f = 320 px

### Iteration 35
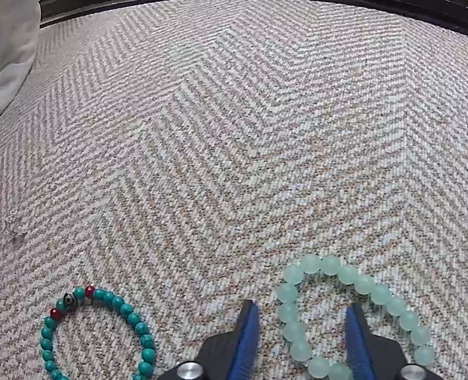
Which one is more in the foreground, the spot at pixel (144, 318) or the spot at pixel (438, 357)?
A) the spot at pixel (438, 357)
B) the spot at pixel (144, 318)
A)
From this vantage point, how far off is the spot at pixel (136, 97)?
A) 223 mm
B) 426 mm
A)
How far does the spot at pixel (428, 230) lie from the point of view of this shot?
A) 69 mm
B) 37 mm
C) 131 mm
C)

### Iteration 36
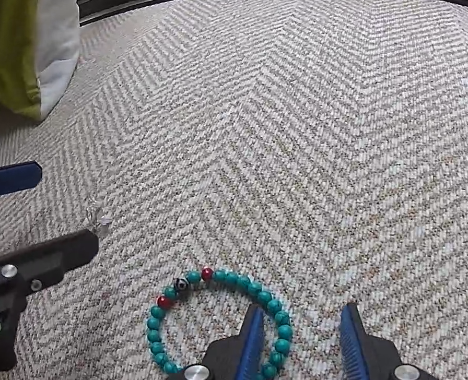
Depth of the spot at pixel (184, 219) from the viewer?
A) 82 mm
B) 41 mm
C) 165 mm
C)
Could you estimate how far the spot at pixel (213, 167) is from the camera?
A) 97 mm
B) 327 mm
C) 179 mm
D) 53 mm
C)

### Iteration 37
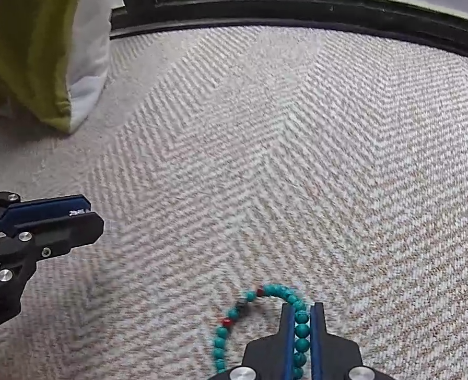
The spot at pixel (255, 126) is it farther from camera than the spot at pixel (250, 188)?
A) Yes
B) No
A)
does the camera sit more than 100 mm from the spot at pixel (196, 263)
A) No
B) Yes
B)
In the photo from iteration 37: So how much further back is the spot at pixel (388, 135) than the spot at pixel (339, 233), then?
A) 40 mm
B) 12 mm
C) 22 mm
A)
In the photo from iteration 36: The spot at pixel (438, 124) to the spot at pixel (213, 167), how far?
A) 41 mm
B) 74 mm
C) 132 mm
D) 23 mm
C)
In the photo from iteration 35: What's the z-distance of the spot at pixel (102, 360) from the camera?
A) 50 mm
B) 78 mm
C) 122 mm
C)
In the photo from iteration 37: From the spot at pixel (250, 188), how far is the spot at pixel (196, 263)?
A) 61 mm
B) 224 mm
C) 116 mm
A)
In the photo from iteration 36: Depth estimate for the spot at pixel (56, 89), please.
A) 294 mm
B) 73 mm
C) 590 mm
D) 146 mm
A)
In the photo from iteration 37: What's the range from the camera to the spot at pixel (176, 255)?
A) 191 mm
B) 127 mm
A)
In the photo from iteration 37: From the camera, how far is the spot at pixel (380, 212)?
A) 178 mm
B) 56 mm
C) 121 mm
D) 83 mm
A)
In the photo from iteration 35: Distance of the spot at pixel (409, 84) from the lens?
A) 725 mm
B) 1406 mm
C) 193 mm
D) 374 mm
C)
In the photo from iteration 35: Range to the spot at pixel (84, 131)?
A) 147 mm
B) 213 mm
B)
